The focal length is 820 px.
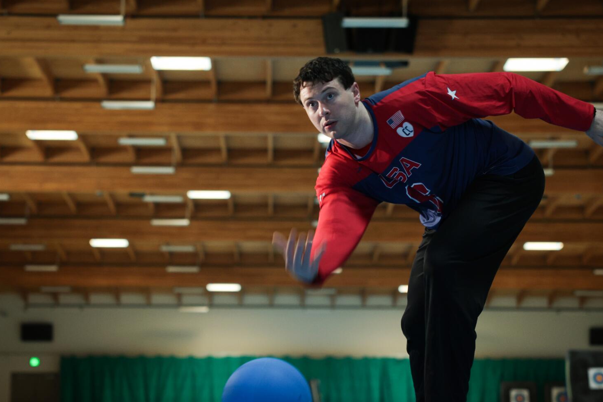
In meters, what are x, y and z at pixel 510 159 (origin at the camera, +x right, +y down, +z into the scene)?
(0.84, -0.17, 3.28)

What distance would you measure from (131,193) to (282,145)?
10.8ft

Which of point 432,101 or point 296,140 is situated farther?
point 296,140

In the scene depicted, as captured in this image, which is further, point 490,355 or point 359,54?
point 490,355

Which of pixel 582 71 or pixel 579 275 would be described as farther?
pixel 579 275

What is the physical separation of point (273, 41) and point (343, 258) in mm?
7904

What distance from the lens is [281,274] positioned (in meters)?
23.4

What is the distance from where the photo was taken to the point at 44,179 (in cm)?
1606

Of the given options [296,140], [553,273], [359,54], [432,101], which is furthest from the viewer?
[553,273]

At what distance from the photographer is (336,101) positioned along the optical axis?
9.75ft

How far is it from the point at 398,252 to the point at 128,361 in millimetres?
9259

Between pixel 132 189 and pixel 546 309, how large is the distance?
16.1 meters

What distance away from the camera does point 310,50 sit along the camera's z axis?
10.6 m

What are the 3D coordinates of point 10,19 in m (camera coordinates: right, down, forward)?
(-3.73, -2.32, 10.69)

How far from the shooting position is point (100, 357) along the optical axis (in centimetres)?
2594

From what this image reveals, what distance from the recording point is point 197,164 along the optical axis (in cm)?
1625

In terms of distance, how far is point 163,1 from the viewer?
1084 centimetres

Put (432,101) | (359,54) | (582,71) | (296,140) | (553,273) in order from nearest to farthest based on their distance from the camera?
(432,101) < (359,54) < (582,71) < (296,140) < (553,273)

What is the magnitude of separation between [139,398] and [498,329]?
462 inches

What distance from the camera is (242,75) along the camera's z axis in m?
13.3

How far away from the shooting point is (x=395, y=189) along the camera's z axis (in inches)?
125

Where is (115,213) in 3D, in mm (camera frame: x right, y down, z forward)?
(-4511, 306, 19961)

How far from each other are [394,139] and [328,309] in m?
23.9
